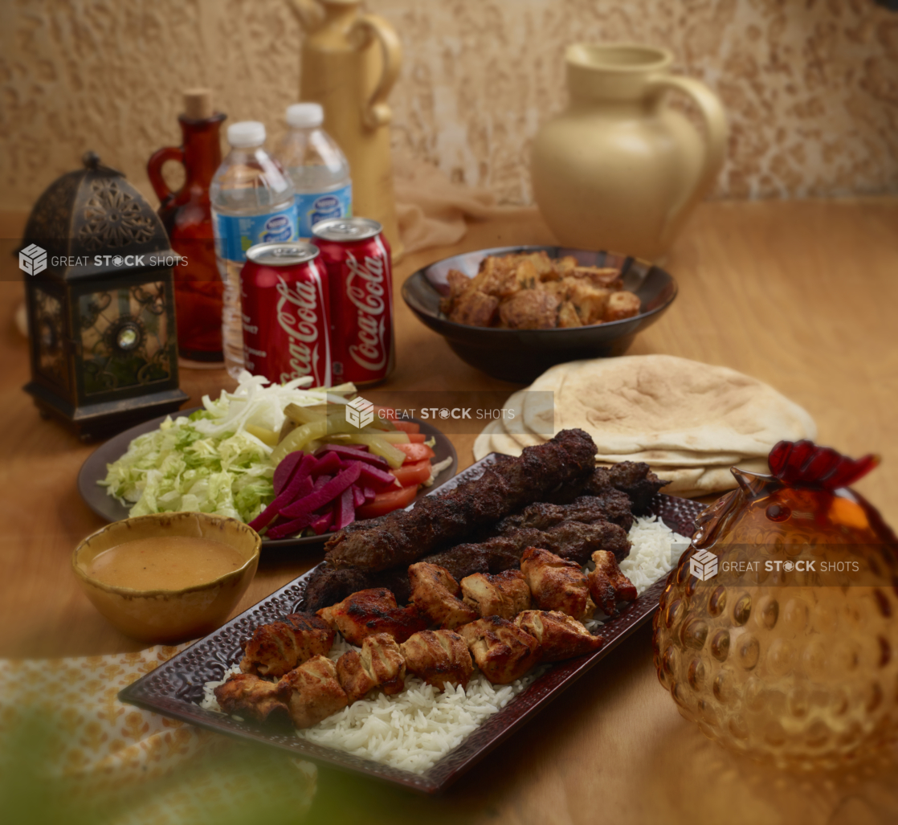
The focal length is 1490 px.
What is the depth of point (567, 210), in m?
1.43
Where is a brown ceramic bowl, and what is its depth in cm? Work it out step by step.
Position in the image: (540, 343)
Edge pixels: (421, 319), (671, 303)
Span in pixels = √((671 - 421)² + (319 - 303)²) = 251 px
Physical span ≈ 19.9 cm
Depth = focal length × physical span / span in pixels = 1490 × 19.9 / 251 = 118.1 cm
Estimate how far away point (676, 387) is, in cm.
113.8
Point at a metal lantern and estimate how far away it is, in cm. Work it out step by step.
Position in the image: (100, 304)
Edge pixels: (86, 155), (111, 430)
Span in pixels = √((111 - 86)² + (430 - 155)²) = 276 px
Physical span ≈ 20.2 cm
Depth = focal length × physical span / span in pixels = 1490 × 20.2 / 276 = 109.1 cm
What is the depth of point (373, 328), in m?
1.17
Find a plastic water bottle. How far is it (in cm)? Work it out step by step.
Position in the image: (247, 221)
Edge pixels: (229, 373), (258, 122)
Span in pixels = √((258 - 229)² + (373 - 122)²) = 253 px
Physical span ≈ 20.0 cm
Depth = focal length × physical span / span in pixels = 1490 × 20.0 / 253 = 117.8 cm
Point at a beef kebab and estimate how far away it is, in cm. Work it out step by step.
Position in the image: (519, 534)
Edge pixels: (304, 604), (662, 486)
Span in pixels = √((662 - 304)² + (604 - 486)²) = 377 px
Physical span ≈ 22.9 cm
Depth = focal length × physical span / span in pixels = 1490 × 22.9 / 377 = 90.5 cm
